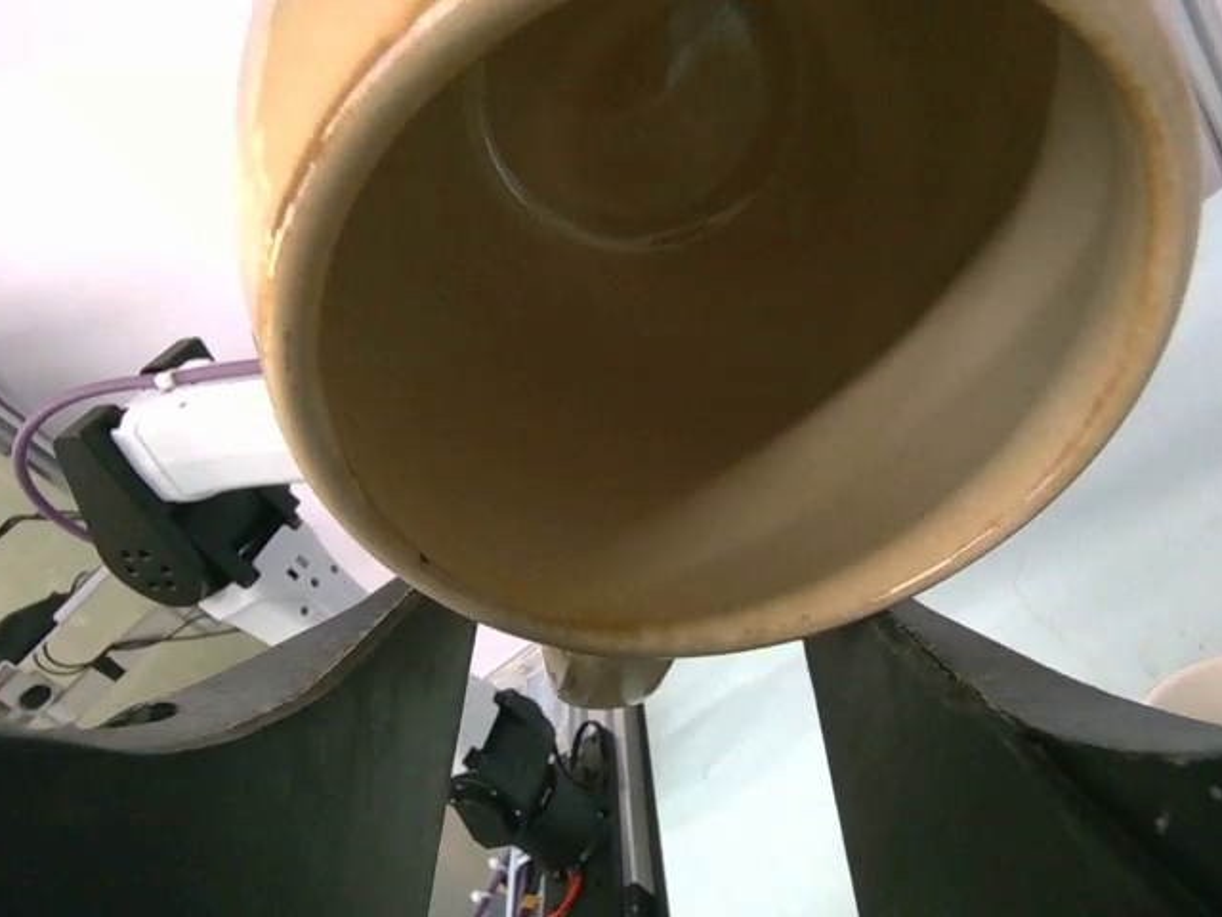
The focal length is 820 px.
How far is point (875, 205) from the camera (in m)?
0.116
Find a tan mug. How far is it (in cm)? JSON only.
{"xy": [715, 266], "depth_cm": 13.1}
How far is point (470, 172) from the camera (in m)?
0.115
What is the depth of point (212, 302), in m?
0.735
